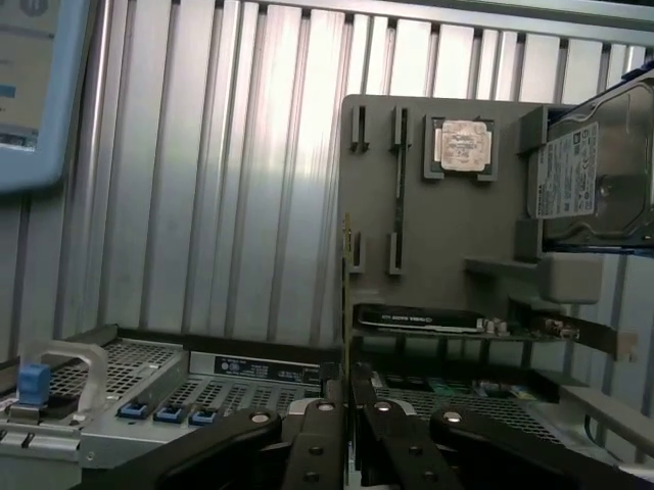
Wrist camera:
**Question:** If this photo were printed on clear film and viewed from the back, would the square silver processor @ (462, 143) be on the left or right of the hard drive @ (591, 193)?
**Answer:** right

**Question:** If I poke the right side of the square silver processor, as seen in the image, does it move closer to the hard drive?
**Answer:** no

